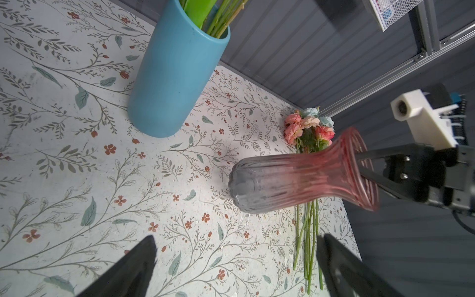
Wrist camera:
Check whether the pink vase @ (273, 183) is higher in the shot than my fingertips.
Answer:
yes
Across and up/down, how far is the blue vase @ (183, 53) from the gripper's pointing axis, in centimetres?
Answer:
left by 5.7 cm / up by 9.4 cm
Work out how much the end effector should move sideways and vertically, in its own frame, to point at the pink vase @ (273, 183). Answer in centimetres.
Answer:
right by 5.7 cm / down by 7.1 cm
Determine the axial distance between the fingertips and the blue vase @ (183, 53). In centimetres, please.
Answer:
approx. 14.8 cm
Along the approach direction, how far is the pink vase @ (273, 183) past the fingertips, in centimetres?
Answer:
approx. 14.5 cm
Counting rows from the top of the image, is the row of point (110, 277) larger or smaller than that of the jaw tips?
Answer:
larger
